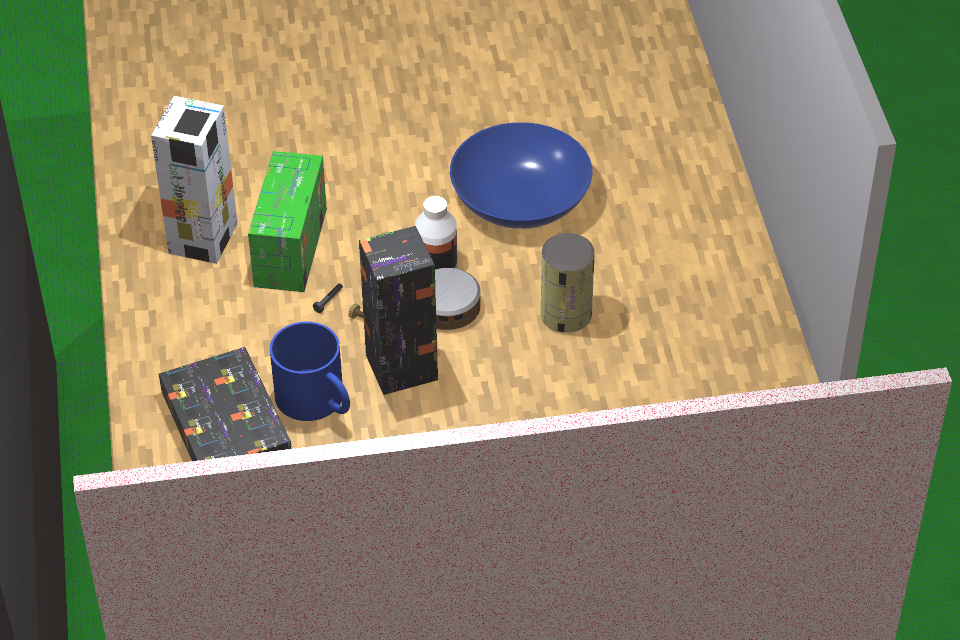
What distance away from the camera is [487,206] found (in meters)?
3.073

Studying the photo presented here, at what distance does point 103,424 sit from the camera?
390.7cm

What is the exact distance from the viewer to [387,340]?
9.128 feet

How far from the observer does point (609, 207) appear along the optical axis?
3079 mm

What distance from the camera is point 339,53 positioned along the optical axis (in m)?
3.298

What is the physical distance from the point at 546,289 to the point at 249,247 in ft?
1.265

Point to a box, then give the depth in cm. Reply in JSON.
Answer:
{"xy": [223, 407], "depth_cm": 279.3}

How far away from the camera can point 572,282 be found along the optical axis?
2.850 m

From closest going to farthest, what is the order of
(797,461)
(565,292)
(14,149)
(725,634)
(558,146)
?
(797,461) < (725,634) < (565,292) < (558,146) < (14,149)

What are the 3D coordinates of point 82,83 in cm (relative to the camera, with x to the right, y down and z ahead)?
(-78.4, -46.6, 450.7)

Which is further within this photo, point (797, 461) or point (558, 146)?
point (558, 146)

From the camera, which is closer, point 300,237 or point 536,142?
point 300,237

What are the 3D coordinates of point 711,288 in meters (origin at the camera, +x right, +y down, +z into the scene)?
(0.301, -0.041, 2.975)

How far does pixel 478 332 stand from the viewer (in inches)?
115.13

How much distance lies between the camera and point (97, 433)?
153.28 inches

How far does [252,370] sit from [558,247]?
0.410 meters

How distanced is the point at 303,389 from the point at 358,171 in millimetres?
454

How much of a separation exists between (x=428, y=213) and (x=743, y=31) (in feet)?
1.652
